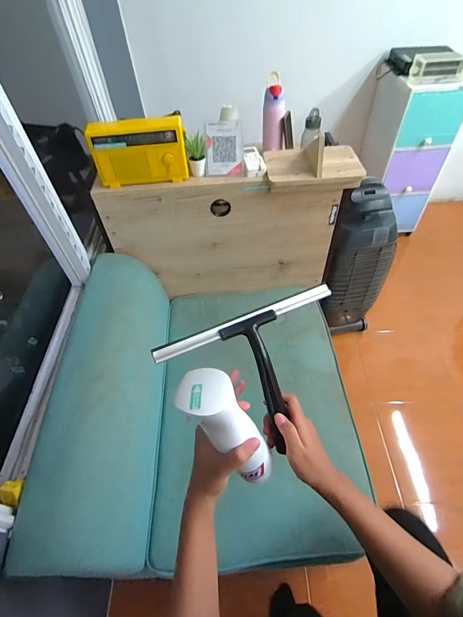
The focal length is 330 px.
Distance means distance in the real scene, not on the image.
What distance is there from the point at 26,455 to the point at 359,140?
2477 millimetres

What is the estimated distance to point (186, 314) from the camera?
1.434m

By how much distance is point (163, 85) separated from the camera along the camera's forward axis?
85.31 inches

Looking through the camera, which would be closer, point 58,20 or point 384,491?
point 58,20

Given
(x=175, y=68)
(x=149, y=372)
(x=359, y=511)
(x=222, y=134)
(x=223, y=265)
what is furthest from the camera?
(x=175, y=68)

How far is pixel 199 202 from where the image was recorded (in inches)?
45.11

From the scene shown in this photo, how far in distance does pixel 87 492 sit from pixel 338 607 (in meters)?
1.048

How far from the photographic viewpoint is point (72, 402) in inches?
33.94

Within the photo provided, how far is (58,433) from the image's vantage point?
32.52 inches

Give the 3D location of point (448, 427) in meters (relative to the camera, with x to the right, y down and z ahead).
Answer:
(1.069, 0.585, 1.650)

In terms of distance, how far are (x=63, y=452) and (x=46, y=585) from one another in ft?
1.275

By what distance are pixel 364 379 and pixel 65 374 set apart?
1439 millimetres

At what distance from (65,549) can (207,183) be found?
1035 millimetres

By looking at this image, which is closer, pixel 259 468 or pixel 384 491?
pixel 259 468

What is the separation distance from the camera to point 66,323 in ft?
3.590

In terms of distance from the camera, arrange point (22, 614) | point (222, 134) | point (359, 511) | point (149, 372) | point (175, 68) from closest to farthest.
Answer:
point (359, 511)
point (22, 614)
point (222, 134)
point (149, 372)
point (175, 68)

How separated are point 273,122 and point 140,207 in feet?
2.284

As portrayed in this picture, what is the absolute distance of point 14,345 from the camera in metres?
1.633

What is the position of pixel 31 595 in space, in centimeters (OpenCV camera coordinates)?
(-47.4, 68.2, 79.6)

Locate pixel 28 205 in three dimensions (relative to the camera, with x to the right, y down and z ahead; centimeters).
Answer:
(-58.8, -29.9, 97.2)

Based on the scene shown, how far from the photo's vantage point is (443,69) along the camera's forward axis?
1687mm

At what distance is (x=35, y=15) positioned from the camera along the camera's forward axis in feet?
6.619

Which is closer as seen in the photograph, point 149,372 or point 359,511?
point 359,511
